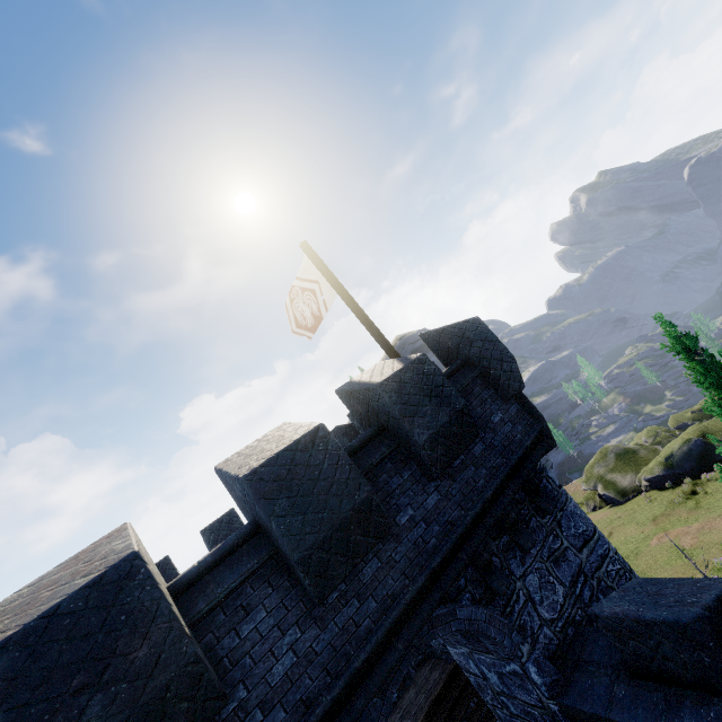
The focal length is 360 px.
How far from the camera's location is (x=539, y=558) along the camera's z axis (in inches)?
263

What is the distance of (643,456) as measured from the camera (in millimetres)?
41469

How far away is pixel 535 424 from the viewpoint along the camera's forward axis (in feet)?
25.0

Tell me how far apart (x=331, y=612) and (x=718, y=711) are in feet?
14.7

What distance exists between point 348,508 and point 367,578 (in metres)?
1.07

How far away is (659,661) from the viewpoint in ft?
15.0

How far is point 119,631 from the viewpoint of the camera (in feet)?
11.2

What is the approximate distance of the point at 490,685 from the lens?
665 centimetres

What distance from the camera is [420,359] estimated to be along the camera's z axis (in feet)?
21.6

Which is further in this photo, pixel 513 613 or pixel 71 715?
pixel 513 613

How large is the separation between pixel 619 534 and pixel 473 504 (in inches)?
1604

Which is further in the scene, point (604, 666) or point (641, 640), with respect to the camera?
point (604, 666)

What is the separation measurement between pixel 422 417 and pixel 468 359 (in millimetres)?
2461

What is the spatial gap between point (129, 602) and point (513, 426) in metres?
6.69

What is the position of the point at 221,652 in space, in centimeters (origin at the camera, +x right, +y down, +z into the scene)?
(-155, 325, 402)

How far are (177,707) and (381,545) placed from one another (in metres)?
2.80

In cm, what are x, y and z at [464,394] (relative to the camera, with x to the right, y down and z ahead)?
(208, 67, 728)

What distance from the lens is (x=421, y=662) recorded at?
1222cm

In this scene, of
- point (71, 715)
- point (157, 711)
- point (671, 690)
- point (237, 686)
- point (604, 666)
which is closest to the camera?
point (71, 715)

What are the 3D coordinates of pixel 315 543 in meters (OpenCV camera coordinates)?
(-0.56, 2.24, 4.45)

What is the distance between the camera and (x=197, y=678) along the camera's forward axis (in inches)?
139

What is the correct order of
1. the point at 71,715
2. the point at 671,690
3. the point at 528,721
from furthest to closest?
the point at 528,721, the point at 671,690, the point at 71,715
